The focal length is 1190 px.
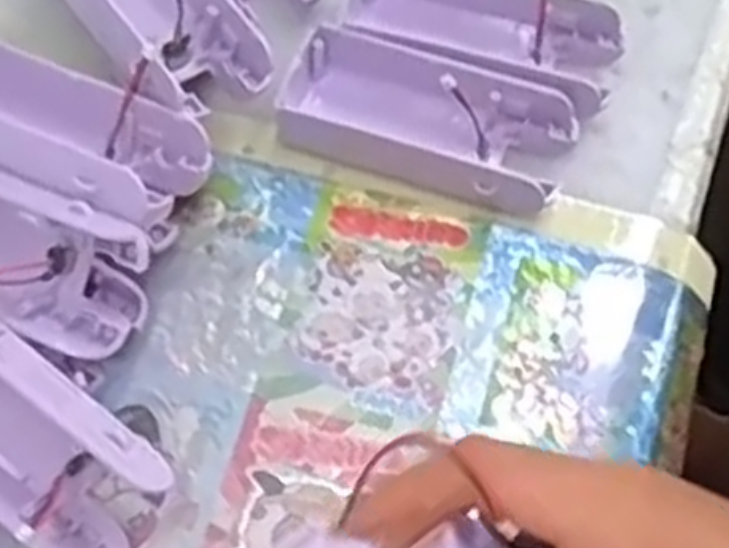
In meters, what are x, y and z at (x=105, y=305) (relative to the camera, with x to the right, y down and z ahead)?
(-0.092, 0.011, 0.424)

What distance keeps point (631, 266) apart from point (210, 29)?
0.183m

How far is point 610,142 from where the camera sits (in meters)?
0.470

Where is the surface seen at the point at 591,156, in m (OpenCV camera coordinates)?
(0.089, -0.046, 0.467)

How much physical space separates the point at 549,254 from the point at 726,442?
0.262 meters

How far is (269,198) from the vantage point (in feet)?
1.500

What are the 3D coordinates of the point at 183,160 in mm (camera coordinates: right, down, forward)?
(-64, -40, 428)

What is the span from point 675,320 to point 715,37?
0.425 ft

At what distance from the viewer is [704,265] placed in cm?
45.9

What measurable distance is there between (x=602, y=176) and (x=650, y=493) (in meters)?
0.187

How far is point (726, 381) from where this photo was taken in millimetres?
1006

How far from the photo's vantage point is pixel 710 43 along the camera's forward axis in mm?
493

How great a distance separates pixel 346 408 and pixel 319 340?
0.028 m

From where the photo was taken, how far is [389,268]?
445 mm

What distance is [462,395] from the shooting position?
0.421 meters

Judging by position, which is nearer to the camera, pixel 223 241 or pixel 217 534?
pixel 217 534

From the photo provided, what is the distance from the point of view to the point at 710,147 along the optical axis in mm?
476

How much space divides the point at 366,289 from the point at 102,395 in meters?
0.103

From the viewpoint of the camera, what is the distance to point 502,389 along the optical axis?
42.3 cm
